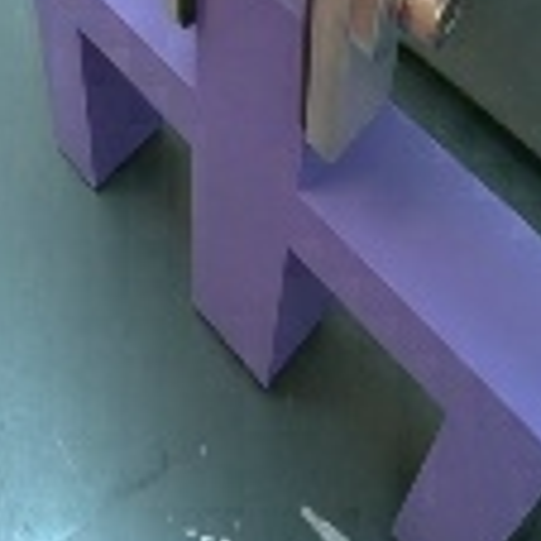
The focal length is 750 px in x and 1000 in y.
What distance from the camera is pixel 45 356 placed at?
0.692 feet

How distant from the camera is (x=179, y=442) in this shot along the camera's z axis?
20.6 centimetres

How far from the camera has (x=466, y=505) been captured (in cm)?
16.8

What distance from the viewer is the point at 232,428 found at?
0.210m

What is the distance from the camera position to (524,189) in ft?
0.842

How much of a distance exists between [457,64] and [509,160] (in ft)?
0.101

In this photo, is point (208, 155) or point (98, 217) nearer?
point (208, 155)

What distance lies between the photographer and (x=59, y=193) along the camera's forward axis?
233mm

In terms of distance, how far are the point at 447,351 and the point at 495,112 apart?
0.128 m

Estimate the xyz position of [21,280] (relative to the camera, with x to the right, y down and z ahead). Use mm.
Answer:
(-74, 2, 219)

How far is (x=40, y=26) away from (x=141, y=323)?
2.84 inches

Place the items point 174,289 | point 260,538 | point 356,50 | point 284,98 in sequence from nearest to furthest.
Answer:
1. point 356,50
2. point 284,98
3. point 260,538
4. point 174,289

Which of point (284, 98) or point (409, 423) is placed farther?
point (409, 423)

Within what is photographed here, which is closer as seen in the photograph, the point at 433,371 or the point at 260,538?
the point at 433,371

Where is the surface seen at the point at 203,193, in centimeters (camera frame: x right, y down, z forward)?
(-1.7, -1.5, 18.7)

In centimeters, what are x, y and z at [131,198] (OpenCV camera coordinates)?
(-4.4, -1.7, 23.6)

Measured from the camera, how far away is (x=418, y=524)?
19.1cm

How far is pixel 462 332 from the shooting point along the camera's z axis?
14.6 cm

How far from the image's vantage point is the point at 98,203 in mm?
233

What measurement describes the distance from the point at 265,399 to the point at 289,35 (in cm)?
10.0

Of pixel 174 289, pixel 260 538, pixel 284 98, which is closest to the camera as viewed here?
pixel 284 98

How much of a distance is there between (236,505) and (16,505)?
0.057m
